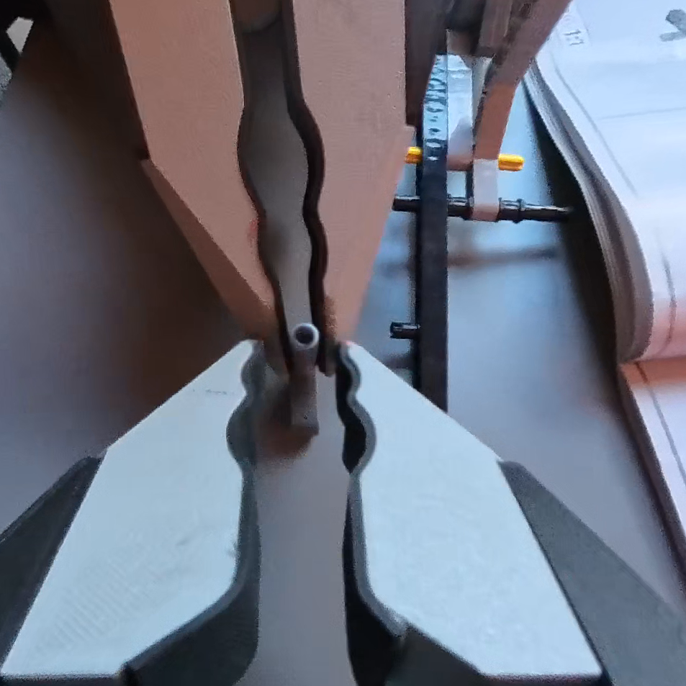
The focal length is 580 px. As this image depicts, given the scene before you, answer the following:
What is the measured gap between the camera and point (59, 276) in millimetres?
192

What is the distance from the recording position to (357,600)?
0.233ft

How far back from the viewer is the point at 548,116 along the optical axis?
0.214 metres

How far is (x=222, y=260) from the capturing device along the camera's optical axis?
14.2cm

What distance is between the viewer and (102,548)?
0.243 feet

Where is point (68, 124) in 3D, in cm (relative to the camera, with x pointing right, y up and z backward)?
(-10.5, 8.0, -22.0)

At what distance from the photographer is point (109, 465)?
0.089 meters

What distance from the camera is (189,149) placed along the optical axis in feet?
0.442

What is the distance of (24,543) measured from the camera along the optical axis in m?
0.074

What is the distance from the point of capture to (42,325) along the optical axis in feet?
0.603
